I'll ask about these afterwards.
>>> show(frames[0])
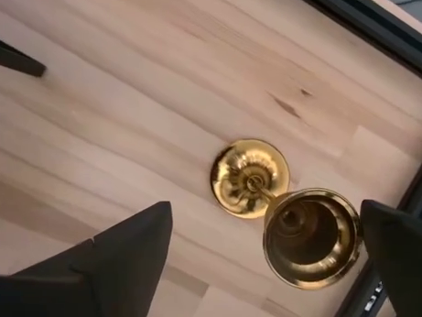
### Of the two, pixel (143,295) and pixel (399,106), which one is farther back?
pixel (399,106)

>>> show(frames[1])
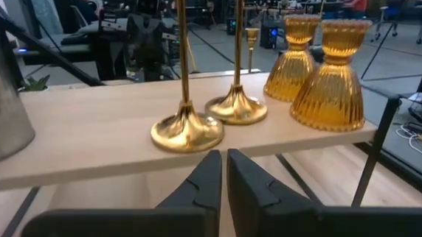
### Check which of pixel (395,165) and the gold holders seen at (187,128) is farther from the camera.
pixel (395,165)

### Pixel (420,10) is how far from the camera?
4906 mm

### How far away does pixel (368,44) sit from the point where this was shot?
4977 mm

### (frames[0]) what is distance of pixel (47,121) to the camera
248 mm

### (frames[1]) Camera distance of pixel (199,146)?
194 mm

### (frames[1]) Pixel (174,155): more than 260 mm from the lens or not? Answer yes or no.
no

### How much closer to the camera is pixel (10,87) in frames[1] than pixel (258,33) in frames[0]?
61 mm

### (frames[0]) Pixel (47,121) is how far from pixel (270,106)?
180 mm

